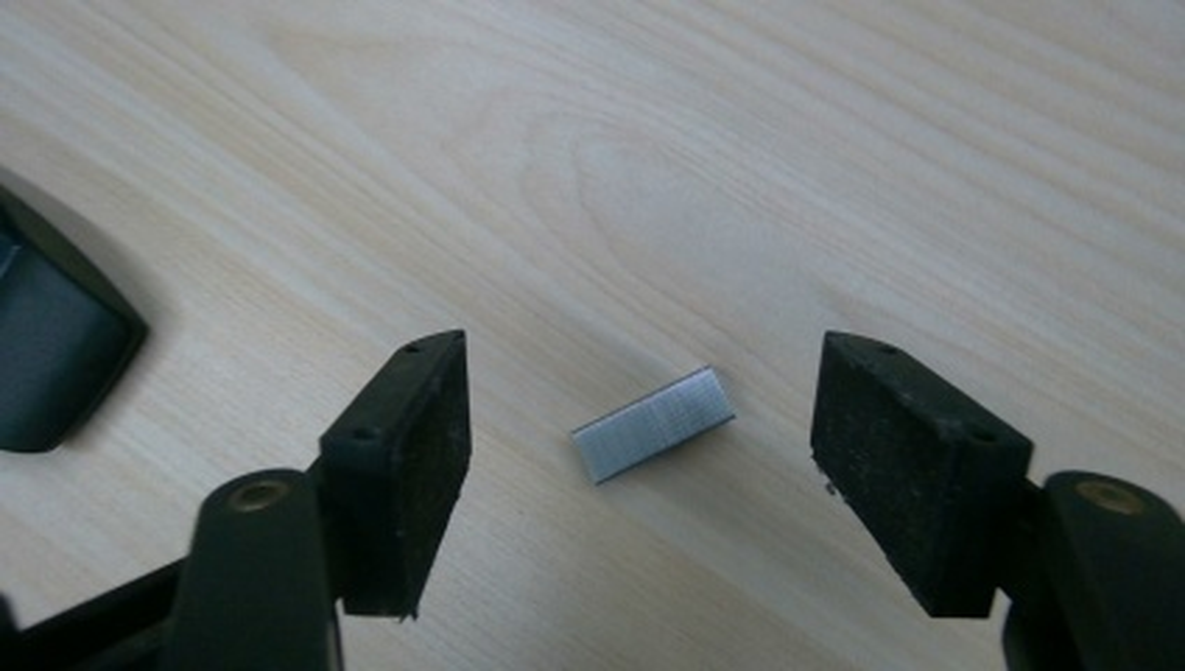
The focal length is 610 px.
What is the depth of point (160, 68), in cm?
16.2
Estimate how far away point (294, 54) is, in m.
0.161
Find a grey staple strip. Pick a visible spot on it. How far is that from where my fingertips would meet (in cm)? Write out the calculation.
Where the fingertips would meet: pixel (639, 370), depth ≈ 11.2 cm
Grey staple strip: pixel (686, 409), depth ≈ 13.2 cm
Ahead = object depth − fingertip depth = 13.2 − 11.2 = 2.0 cm
Right of the fingertips ≈ 1.2 cm
Down from the fingertips ≈ 1.0 cm
Total distance = √(ahead² + right² + down²) = √(2.0² + 1.2² + 1.0²) = 2.5 cm
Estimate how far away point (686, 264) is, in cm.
14.7
